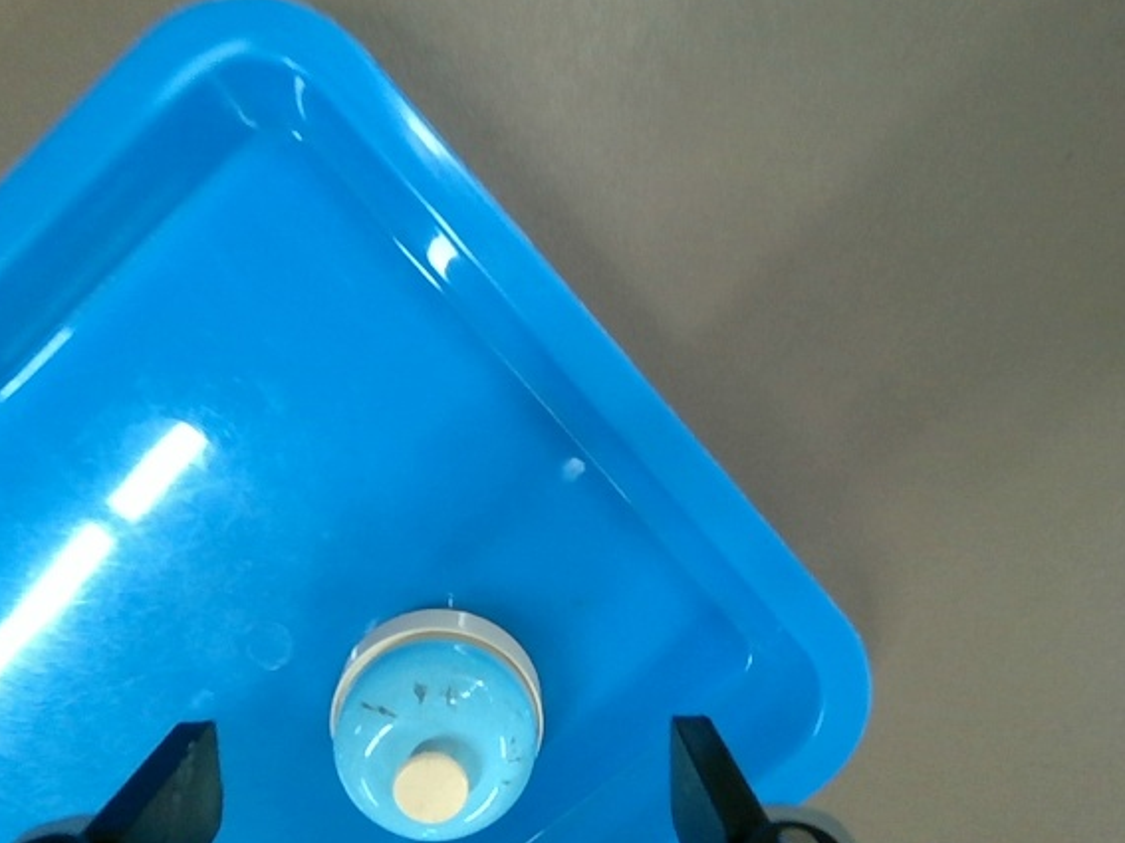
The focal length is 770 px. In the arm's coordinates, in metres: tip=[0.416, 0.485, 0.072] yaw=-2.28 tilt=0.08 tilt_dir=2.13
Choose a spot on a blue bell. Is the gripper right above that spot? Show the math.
Blue bell: at (435, 722)
Where the gripper would land: (462, 601)
Error right in the image: about -0.006 m
Error up in the image: about -0.021 m
Image right, in the arm's axes = (cos(yaw), sin(yaw)) = (cos(-2.28), sin(-2.28)) = (-0.651, -0.759)
Image up, in the arm's axes = (-sin(yaw), cos(yaw)) = (0.759, -0.651)
Move = error right * image right + error up * image up = -0.006 * (-0.651, -0.759) + (-0.021) * (0.759, -0.651) = (-0.012, 0.018) m
New position = tip + move = (0.416, 0.485) + (-0.012, 0.018) = (0.404, 0.503) m
Distance to move = sqrt((-0.012)^2 + 0.018^2) = 0.022 m
Lined up (within 0.02 m)? 0.022 >= 0.02, so no
